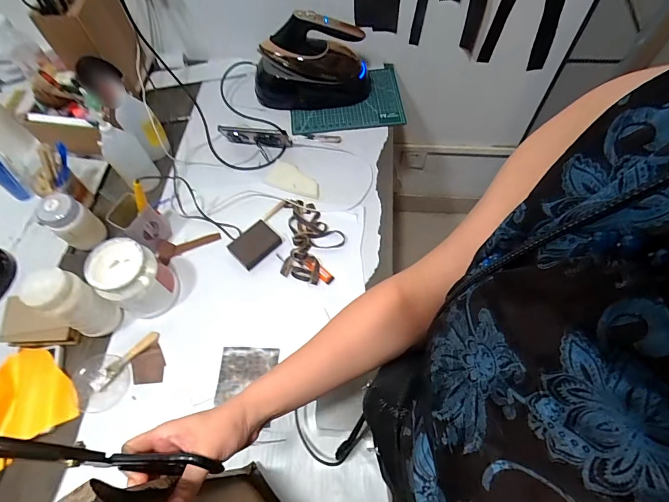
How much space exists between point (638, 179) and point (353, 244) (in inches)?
24.91

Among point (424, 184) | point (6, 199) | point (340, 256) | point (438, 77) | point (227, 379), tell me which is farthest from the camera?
point (424, 184)

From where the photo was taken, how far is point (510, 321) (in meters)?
0.219

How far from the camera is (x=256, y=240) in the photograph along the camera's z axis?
808 millimetres

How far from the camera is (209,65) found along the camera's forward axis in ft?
3.469

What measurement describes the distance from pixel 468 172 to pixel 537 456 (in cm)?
142.0

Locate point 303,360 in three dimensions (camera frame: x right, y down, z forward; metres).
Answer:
(-0.034, 0.122, 0.406)

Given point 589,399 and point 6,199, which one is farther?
point 6,199

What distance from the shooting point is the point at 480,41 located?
1021 millimetres

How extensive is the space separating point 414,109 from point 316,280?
2.416 feet

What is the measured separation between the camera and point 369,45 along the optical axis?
1.002 meters

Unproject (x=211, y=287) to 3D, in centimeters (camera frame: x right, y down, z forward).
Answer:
(-25.3, 7.6, 76.2)

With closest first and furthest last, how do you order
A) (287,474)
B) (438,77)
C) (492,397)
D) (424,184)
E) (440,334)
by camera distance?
(492,397), (440,334), (287,474), (438,77), (424,184)

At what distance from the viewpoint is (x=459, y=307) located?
10.45 inches

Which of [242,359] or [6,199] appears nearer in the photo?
[242,359]

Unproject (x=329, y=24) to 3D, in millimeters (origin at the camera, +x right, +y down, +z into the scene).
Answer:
(-12, -528, 886)

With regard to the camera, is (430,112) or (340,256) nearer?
(340,256)

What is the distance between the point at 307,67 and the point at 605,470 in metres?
0.962

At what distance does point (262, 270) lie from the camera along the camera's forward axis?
780 mm

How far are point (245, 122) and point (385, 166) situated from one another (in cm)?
37.7

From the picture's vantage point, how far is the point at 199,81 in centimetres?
105.4

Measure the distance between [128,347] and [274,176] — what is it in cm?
47.9

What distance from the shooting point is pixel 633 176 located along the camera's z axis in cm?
18.6
